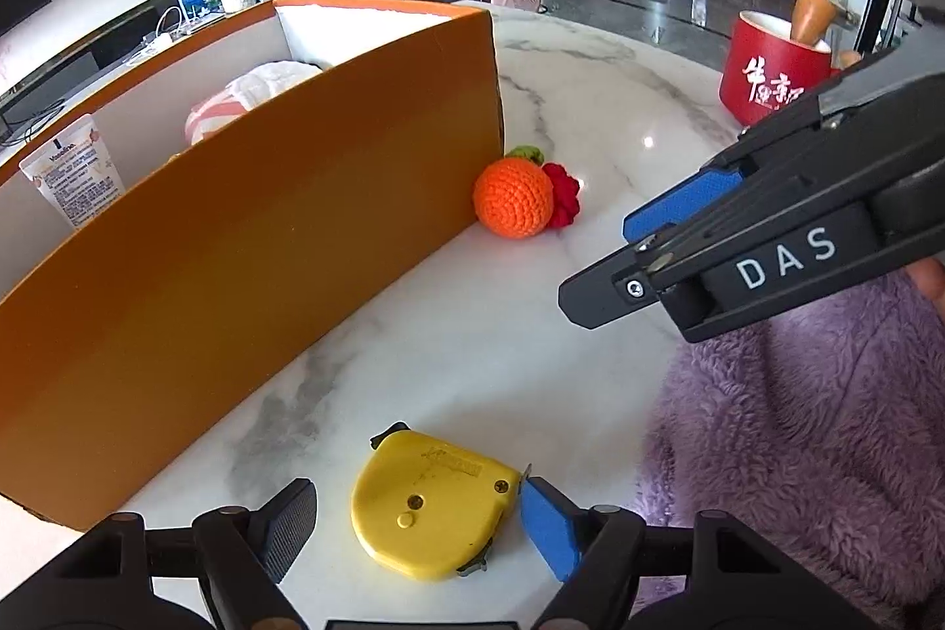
Judging by the image, how wide do you think the yellow tape measure at <428, 502> is, in inches? Format: JSON
Answer:
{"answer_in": 1.9}
Does the red cup at <768, 69> or the orange box at <67, 363> sit farther from the camera? Format: JSON
Answer:
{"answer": "red cup"}
